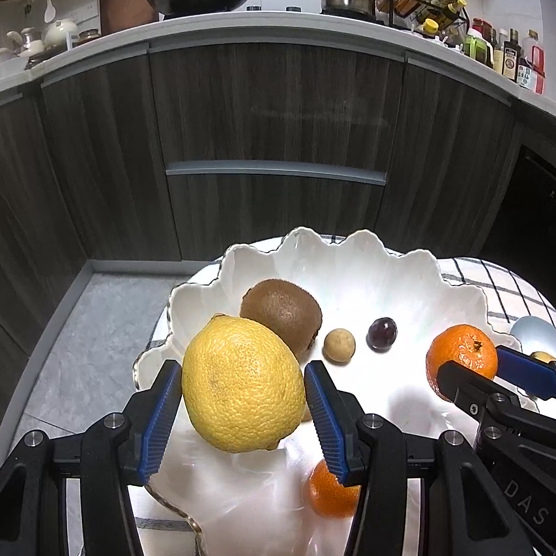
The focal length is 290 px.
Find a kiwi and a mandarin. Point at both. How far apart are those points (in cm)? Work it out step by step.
Kiwi: at (281, 305), depth: about 20.5 cm
Mandarin: at (462, 343), depth: about 12.4 cm
Gap in the image plane: about 9.6 cm
Depth gap = 20.5 - 12.4 = 8.1 cm
Straight-line distance = sqrt(gap in the image plane^2 + depth gap^2) = sqrt(9.6^2 + 8.1^2) = 12.6 cm
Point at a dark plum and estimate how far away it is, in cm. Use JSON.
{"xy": [382, 333], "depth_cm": 22.2}
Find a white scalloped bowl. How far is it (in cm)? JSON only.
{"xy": [242, 503], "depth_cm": 14.1}
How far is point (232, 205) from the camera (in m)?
0.776
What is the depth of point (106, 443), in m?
0.062
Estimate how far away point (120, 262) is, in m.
0.984
